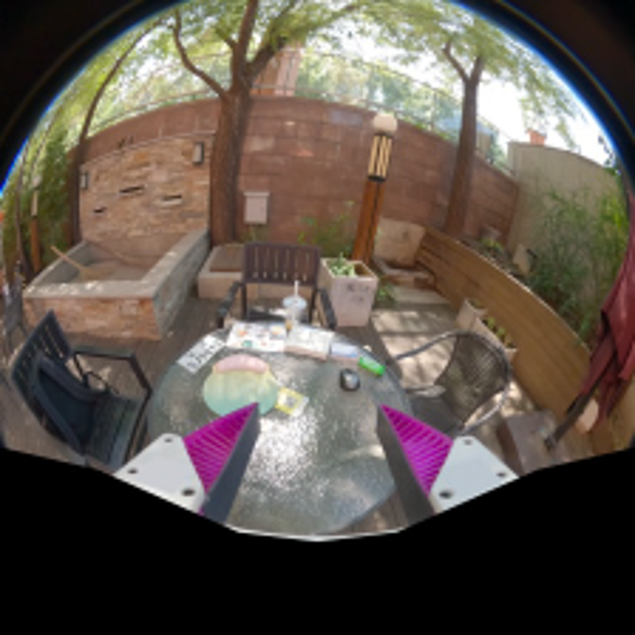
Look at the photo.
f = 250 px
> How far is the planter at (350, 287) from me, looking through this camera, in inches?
82.6
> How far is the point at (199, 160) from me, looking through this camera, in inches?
95.0
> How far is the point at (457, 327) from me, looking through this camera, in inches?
103.7
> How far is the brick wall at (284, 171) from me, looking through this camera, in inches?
120.2
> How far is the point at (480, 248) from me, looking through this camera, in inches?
118.3
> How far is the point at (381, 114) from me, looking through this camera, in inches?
68.4
